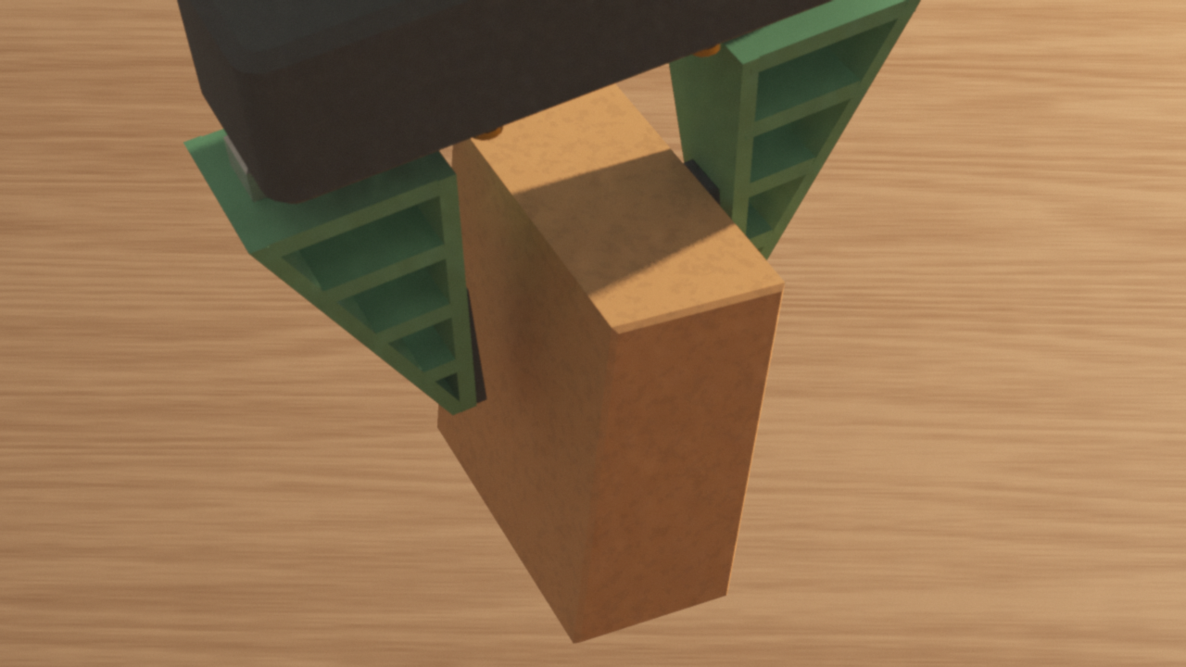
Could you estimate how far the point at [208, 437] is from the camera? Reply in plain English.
The camera is separated from the point at [208, 437] by 54.3 centimetres.
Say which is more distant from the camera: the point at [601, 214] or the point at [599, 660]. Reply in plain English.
Of the point at [601, 214] and the point at [599, 660], the one sitting further away is the point at [599, 660].
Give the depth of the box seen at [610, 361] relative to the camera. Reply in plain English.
In camera coordinates, the box seen at [610, 361] has a depth of 31.4 centimetres.
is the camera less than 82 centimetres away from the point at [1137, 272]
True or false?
true
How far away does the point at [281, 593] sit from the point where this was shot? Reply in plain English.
Measured from the camera, the point at [281, 593] is 51.5 centimetres away.
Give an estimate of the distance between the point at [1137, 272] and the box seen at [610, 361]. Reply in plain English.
The point at [1137, 272] and the box seen at [610, 361] sit about 30.1 centimetres from each other.
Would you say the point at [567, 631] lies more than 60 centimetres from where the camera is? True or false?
false
